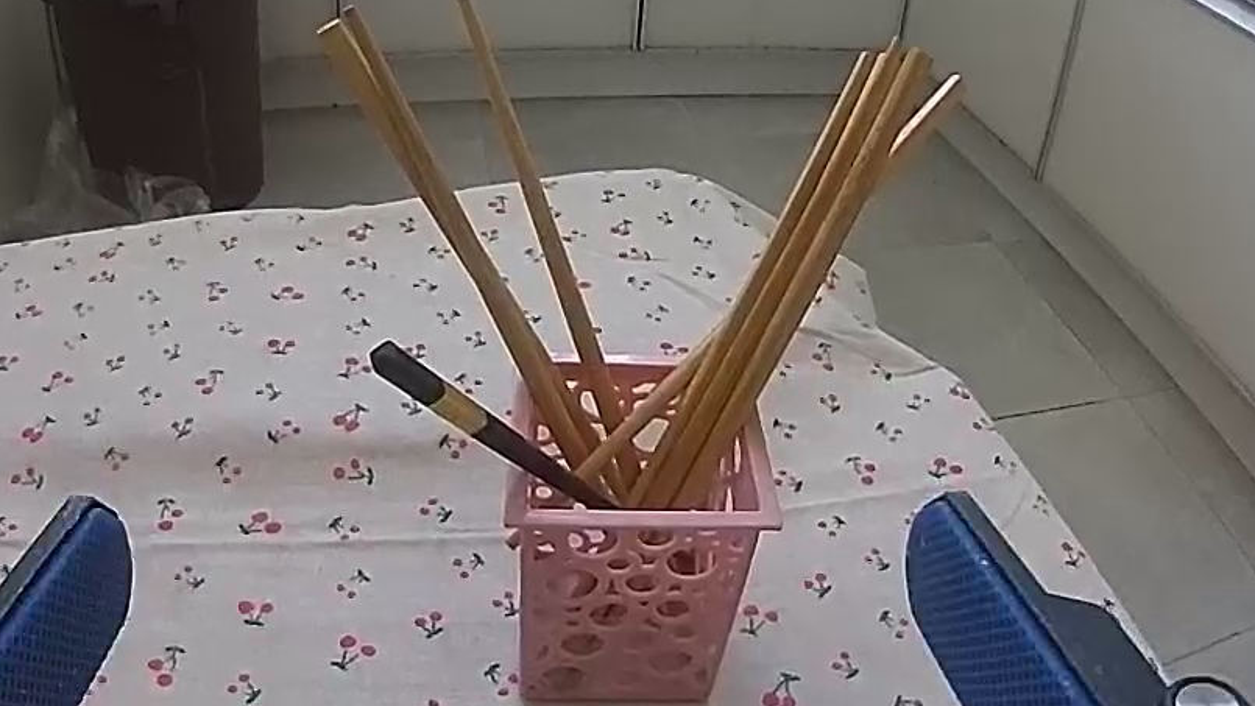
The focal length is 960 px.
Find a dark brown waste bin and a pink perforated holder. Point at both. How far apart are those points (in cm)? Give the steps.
Dark brown waste bin: at (155, 14), depth ≈ 90.7 cm
Pink perforated holder: at (632, 599), depth ≈ 27.7 cm
Offset in the image plane ≈ 52.9 cm
Depth offset = 90.7 − 27.7 = 63.0 cm
Straight-line distance = √(offset in the image plane² + depth offset²) = √(52.9² + 63.0²) = 82.3 cm
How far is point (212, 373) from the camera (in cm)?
44.8
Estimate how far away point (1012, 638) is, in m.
0.082
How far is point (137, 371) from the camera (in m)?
0.449
